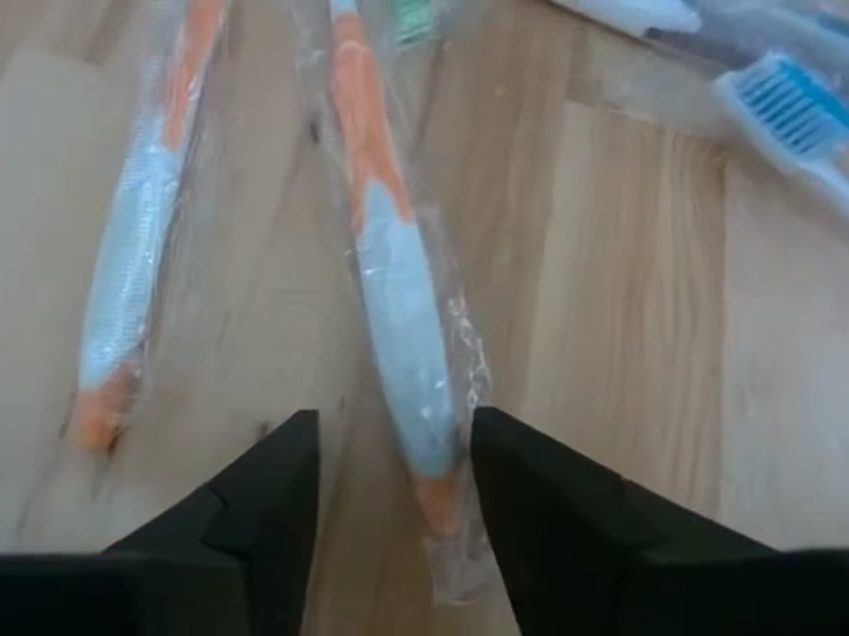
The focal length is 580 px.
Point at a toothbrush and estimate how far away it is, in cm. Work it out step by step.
Location: (123, 289)
Endpoints: (110, 212), (168, 226)
Size in the image = sqrt((168 - 110)^2 + (226 - 212)^2) = 60 px
True size: about 1.3 cm
Depth = focal length * true size / size in the image = 580 * 1.3 / 60 = 12.6 cm
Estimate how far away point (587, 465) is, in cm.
8.0
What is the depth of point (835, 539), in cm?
12.0
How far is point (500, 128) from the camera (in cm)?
14.4
